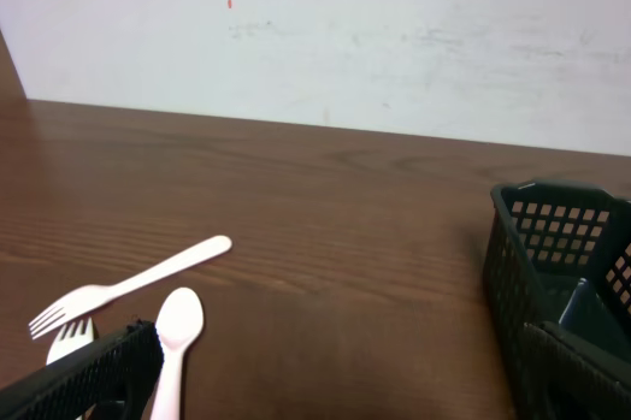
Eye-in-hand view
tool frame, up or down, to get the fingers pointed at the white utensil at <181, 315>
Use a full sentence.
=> For pointing at the white utensil at <181, 315>, the required vertical shift in the end effector's frame is down.
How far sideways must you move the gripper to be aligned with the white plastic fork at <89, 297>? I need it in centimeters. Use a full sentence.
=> The lateral move that lines the hand up with the white plastic fork at <89, 297> is 19.3 centimeters left.
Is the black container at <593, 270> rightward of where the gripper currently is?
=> Yes
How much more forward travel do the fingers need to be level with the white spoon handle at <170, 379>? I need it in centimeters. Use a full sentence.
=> The axial distance from the jaws to the white spoon handle at <170, 379> is 10.8 centimeters.
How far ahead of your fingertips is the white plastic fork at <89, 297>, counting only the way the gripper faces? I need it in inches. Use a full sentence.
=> The fingertips would draw even with the white plastic fork at <89, 297> after a forward move of 6.6 inches.
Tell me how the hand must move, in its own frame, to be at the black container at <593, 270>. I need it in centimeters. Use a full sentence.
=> The hand-frame displacement from the fingertips to the black container at <593, 270> is 23.0 centimeters right, 13.4 centimeters down and 21.7 centimeters forward.
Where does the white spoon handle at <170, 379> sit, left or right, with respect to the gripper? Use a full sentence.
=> Measured against the claw, the white spoon handle at <170, 379> lies left.
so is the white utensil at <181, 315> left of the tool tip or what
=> Yes
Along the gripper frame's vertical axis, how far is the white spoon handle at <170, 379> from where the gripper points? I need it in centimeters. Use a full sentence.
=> The up/down offset of the white spoon handle at <170, 379> from the tool axis, in the gripper frame, is 14.4 centimeters down.
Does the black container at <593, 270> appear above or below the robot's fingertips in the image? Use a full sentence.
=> The black container at <593, 270> appears above the robot's fingertips in the image.
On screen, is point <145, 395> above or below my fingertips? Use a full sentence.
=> Point <145, 395> appears below the fingertips in the shot.
